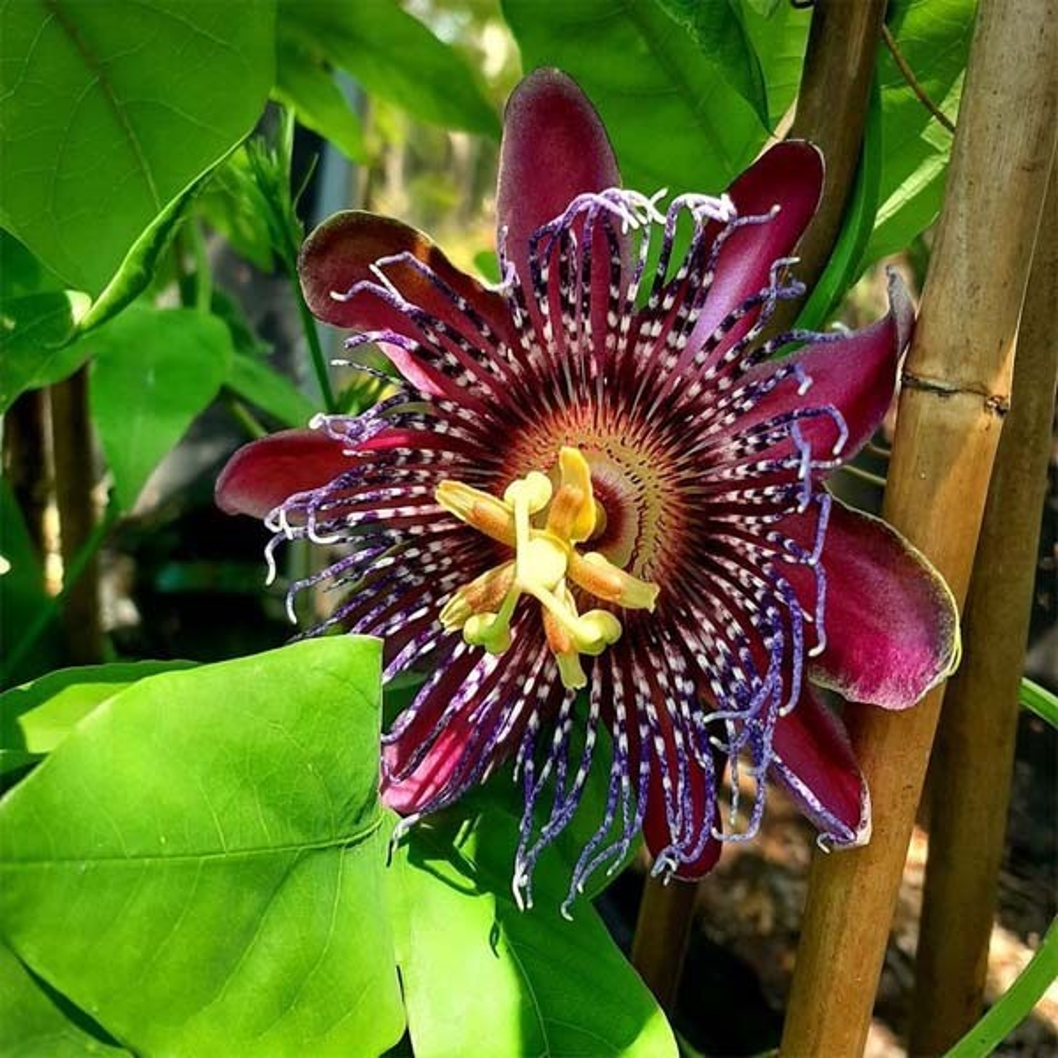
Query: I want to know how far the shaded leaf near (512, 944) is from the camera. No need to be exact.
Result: I'd estimate 25cm.
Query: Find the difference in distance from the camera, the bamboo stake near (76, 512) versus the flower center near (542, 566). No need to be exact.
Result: Just about 14cm.
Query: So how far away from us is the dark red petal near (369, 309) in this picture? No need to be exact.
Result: 26cm, roughly.
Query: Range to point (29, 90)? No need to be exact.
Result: 27cm or so.
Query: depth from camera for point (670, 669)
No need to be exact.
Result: Depth: 26cm.
